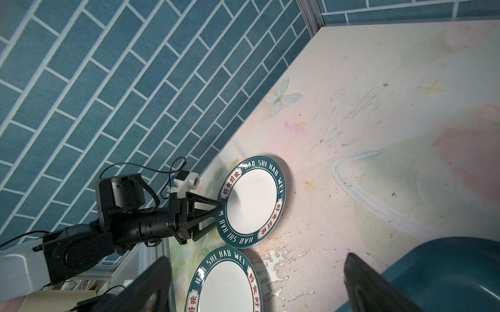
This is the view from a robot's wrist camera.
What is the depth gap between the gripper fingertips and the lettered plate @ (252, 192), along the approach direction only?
10.1 inches from the fingertips.

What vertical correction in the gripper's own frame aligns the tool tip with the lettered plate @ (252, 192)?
Shift 5.5 inches down.

